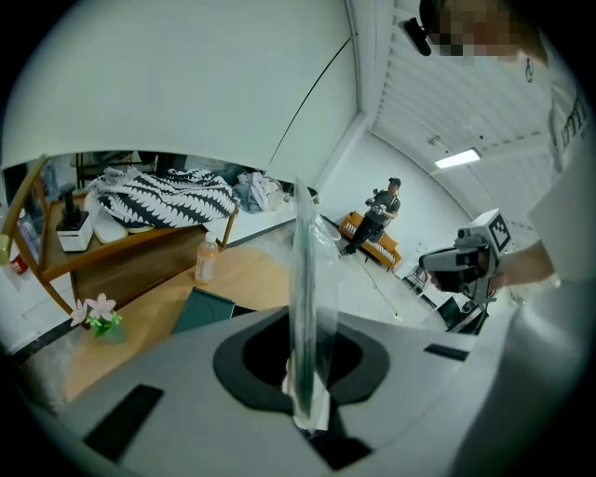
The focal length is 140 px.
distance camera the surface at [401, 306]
218.2 centimeters.
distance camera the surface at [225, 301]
39.3 centimeters.
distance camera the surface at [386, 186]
319.4 centimeters.
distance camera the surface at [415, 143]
234.4 centimeters.
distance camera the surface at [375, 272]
284.5 centimeters.
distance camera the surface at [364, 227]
251.6 centimeters.
